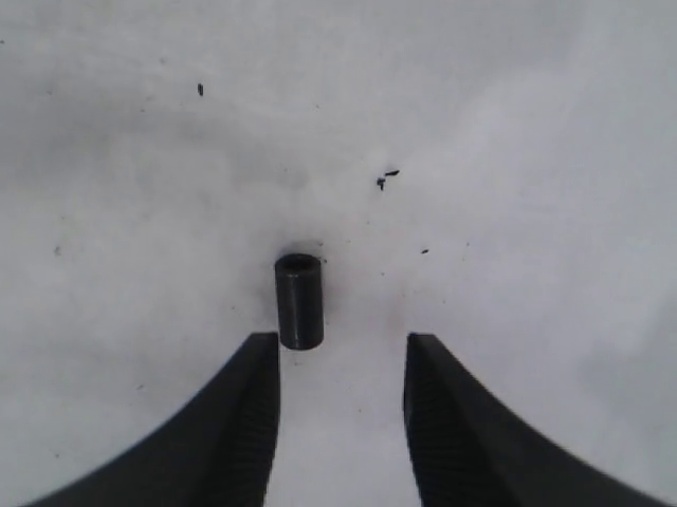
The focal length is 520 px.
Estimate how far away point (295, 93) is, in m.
0.180
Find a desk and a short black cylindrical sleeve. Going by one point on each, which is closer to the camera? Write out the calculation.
Desk: at (529, 127), depth ≈ 22.1 cm
Short black cylindrical sleeve: at (298, 301), depth ≈ 19.0 cm
Compare the depths: 19.0 < 22.1
Closer: short black cylindrical sleeve
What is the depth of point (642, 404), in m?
0.321
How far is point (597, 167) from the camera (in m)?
0.243
